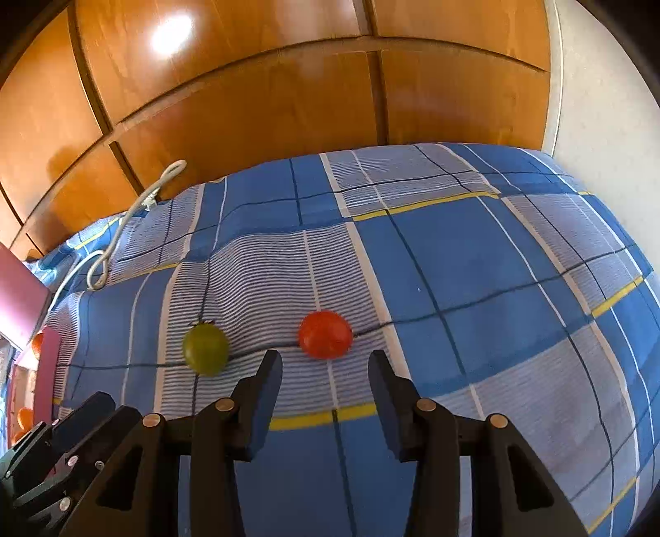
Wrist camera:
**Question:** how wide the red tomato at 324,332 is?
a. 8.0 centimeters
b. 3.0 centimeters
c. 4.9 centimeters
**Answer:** b.

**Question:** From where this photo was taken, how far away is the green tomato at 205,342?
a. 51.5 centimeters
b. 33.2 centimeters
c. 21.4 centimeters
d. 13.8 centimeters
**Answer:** d.

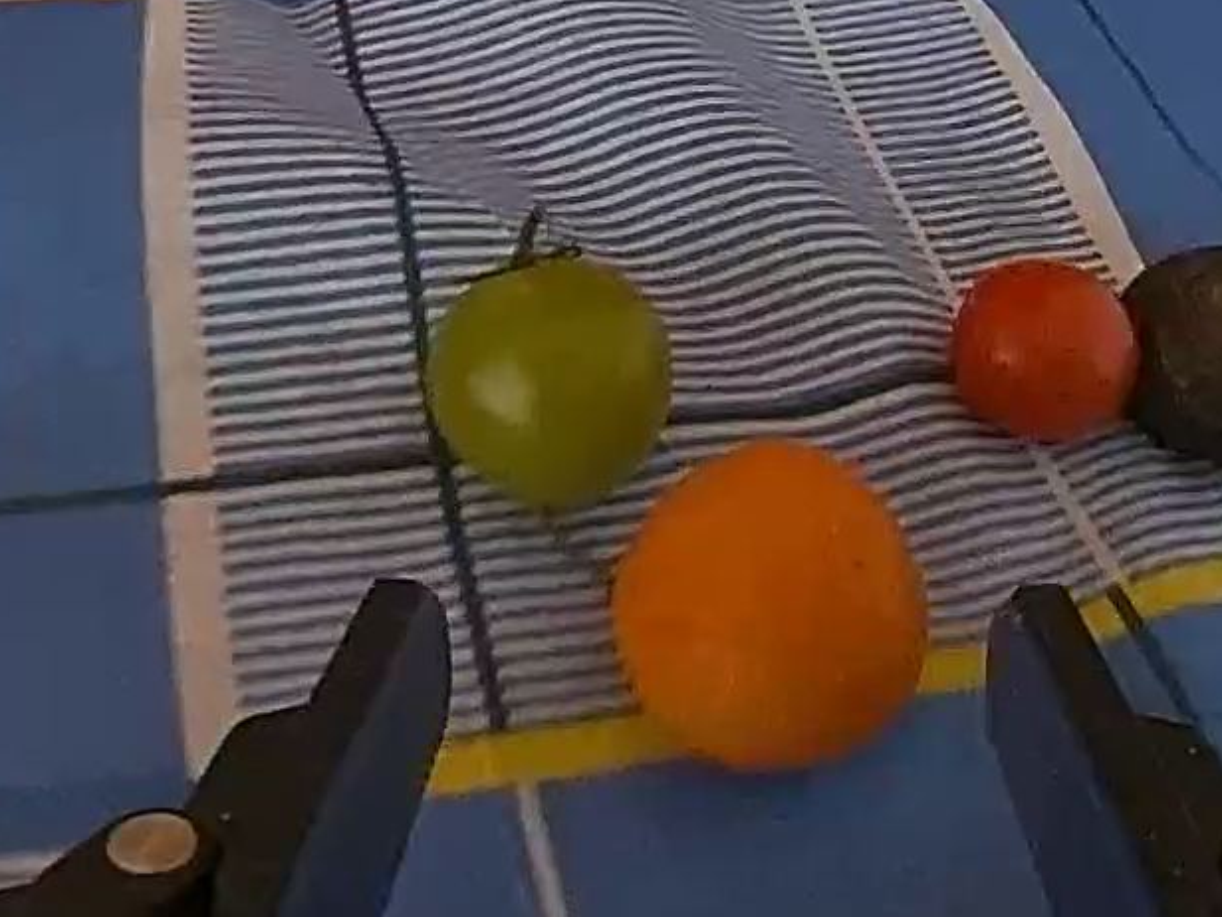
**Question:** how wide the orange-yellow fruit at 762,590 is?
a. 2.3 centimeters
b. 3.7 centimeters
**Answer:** b.

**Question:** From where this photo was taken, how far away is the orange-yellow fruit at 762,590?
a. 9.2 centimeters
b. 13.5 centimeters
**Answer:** b.

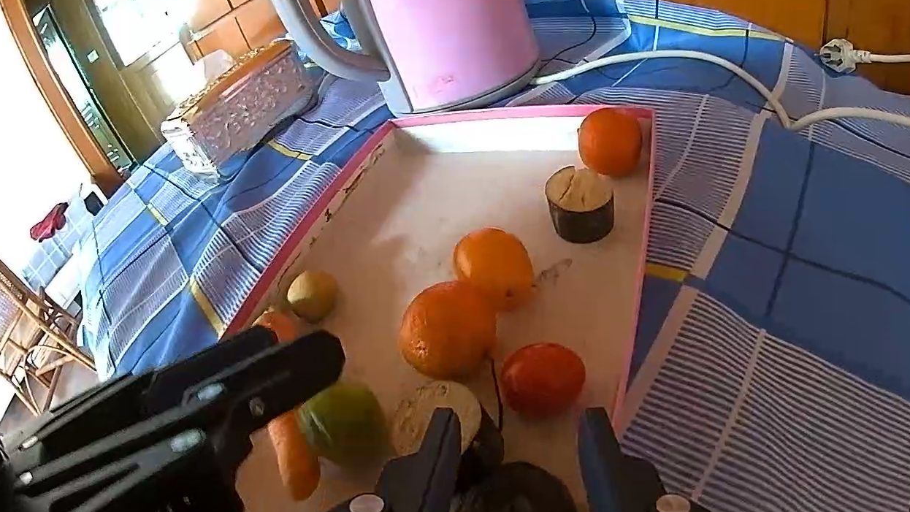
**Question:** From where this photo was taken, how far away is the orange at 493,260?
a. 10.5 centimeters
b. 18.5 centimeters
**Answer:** b.

